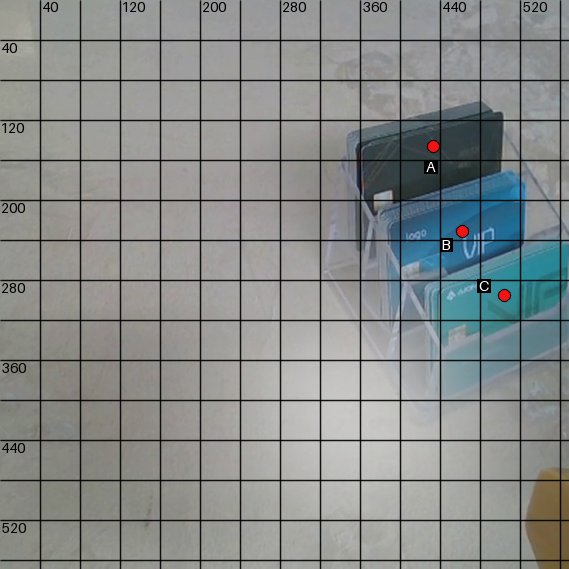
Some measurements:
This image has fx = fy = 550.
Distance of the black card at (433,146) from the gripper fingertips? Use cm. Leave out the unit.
22.4
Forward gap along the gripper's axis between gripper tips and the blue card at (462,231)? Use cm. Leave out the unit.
18.4
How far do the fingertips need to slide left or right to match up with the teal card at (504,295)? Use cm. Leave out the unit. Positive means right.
12.3
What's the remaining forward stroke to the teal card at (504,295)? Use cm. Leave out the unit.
16.9
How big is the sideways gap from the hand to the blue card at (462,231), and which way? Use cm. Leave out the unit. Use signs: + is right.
10.3
